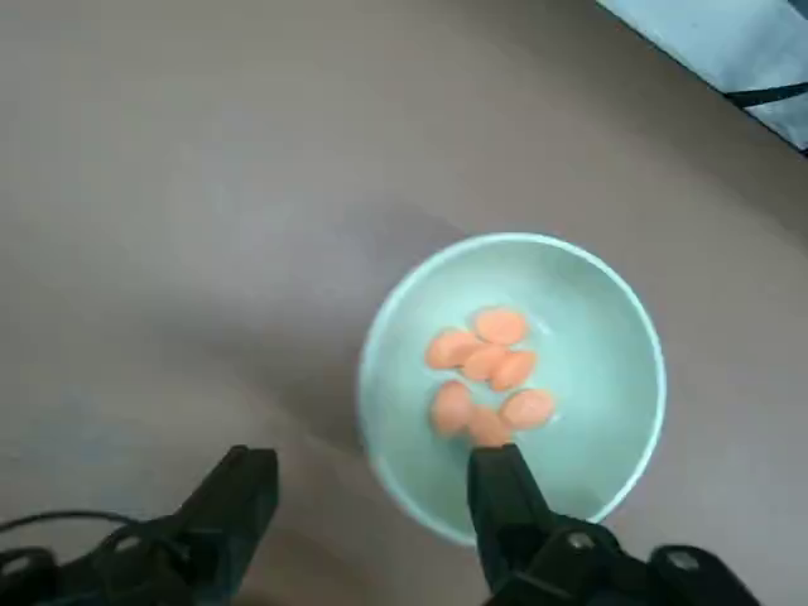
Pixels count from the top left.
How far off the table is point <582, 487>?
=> Its height is 3.7 cm.
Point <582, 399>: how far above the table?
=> Its height is 2.3 cm.
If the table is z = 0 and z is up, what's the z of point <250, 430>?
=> Its height is 0.0 cm.
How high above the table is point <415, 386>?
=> Its height is 1.5 cm.
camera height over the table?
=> It's 23.8 cm up.
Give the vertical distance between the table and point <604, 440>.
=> Its height is 3.3 cm.
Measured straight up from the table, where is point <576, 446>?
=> Its height is 2.7 cm.
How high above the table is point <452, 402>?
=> Its height is 1.6 cm.
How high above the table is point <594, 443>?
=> Its height is 3.1 cm.
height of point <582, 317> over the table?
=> Its height is 2.9 cm.
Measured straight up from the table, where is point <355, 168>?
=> It's 0.0 cm up.
